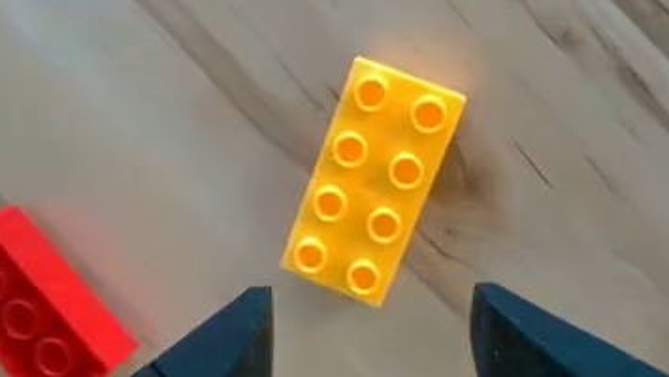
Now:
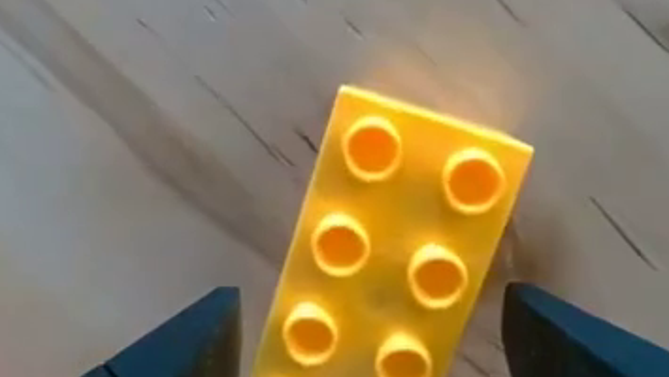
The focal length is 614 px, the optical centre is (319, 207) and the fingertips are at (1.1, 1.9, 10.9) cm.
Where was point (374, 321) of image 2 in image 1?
[368, 195]
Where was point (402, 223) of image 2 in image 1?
[387, 137]
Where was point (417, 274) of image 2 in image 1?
[394, 168]
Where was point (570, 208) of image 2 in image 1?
[500, 147]
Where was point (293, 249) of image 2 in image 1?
[322, 151]
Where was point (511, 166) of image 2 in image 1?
[451, 107]
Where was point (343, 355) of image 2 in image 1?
[349, 216]
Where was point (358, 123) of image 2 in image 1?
[364, 78]
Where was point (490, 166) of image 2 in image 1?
[439, 106]
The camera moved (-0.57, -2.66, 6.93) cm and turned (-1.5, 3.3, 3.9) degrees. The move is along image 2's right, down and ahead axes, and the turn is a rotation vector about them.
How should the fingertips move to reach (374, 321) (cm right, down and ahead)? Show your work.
Same point in image 1: (368, 195)
Lens distortion: small
With the camera's turn undone = (368, 195) rotated by (1.5, -3.3, -3.9) degrees = (331, 177)
Disparity in y = 177 - 321 = -144 px
Pixels from centre = 177 - 207 = -30 px
Depth = (focal length * move down - pixels from centre * move ahead) / disparity = (614 * (-2.66) - (-30) * 6.93) / (-144) = (-1633.24 - (-207.9)) / (-144) = -1425.34 / (-144) = 9.9 cm
Right of the camera = (x - centre x) * depth / focal length = (374 - 319) * 9.9 / 614 = 0.9 cm
Down from the camera = (y - centre y) * depth / focal length = (321 - 207) * 9.9 / 614 = 1.8 cm
Offset = (right, down, depth) - fingertips = (0.9, 1.8, 9.9) - (1.1, 1.9, 10.9) = (-0.2, -0.1, -1.0) cm
Is that point where the fingertips would close? yes
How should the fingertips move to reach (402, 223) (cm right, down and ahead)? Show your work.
Same point in image 1: (387, 137)
Lens distortion: small
With the camera's turn undone = (387, 137) rotated by (1.5, -3.3, -3.9) degrees = (346, 118)
Disparity in y = 118 - 223 = -105 px
Pixels from centre = 118 - 207 = -89 px
Depth = (focal length * move down - pixels from centre * move ahead) / disparity = (614 * (-2.66) - (-89) * 6.93) / (-105) = (-1633.24 - (-616.77)) / (-105) = -1016.47 / (-105) = 9.7 cm
Right of the camera = (x - centre x) * depth / focal length = (402 - 319) * 9.7 / 614 = 1.3 cm
Down from the camera = (y - centre y) * depth / focal length = (223 - 207) * 9.7 / 614 = 0.3 cm
Offset = (right, down, depth) - fingertips = (1.3, 0.3, 9.7) - (1.1, 1.9, 10.9) = (0.2, -1.6, -1.2) cm
Is that point where the fingertips would close? no
